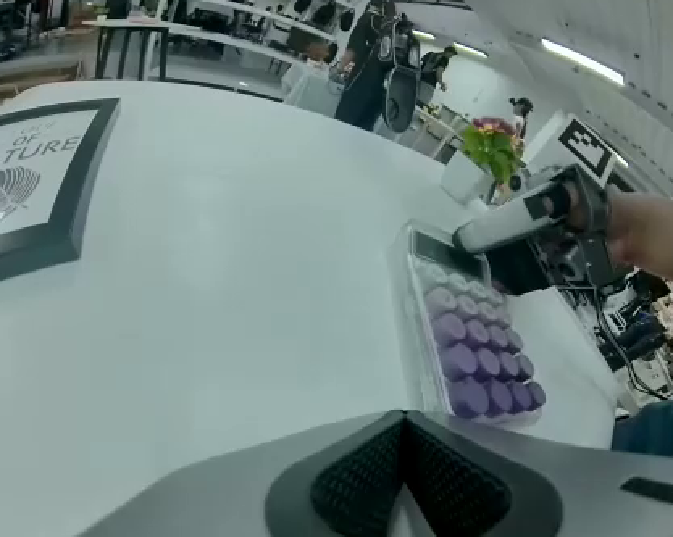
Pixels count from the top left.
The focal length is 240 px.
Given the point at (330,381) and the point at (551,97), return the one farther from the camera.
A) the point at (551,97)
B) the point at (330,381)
A
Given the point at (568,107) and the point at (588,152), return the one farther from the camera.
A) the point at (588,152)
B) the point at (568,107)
B
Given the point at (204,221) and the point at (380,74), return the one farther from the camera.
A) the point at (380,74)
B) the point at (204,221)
A
